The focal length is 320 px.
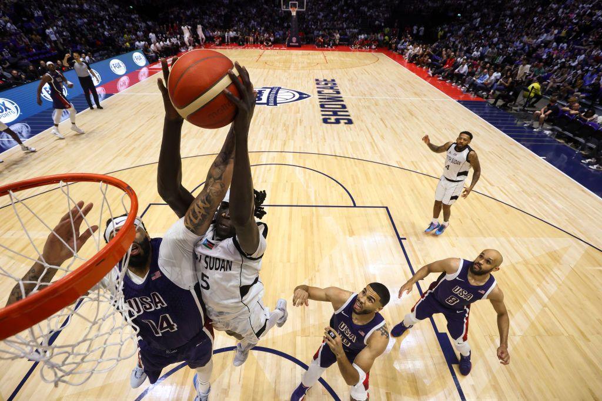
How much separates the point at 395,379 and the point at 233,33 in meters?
25.2

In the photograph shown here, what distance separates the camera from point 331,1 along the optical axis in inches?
1095

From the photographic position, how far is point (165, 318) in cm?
196

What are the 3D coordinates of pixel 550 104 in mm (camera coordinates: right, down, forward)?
(7316, -2827, 9391)

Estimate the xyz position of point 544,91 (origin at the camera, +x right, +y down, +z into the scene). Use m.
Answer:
(8.43, -3.79, 11.10)

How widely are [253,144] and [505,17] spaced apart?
2160 centimetres

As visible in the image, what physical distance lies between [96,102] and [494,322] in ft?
37.3

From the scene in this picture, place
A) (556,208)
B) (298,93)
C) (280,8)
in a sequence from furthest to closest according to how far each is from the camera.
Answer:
(280,8) → (298,93) → (556,208)

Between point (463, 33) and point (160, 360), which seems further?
point (463, 33)

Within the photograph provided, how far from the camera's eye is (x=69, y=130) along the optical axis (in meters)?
8.27

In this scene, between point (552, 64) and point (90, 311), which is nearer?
point (90, 311)

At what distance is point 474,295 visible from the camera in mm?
2887

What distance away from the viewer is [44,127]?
27.7 feet

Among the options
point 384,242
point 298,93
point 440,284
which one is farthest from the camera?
point 298,93

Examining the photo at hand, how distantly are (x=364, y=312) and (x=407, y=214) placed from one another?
10.9 ft

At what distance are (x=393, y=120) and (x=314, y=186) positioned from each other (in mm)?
4884

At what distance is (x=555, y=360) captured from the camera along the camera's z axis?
3309 mm

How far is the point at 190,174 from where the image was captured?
6324 mm

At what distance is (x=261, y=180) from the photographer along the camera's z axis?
243 inches

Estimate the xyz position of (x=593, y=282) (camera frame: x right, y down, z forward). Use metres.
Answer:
(3.91, 1.09, 4.28)

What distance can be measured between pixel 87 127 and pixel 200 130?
3038 mm

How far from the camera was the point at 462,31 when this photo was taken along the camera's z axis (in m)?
21.3

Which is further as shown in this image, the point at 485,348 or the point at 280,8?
the point at 280,8
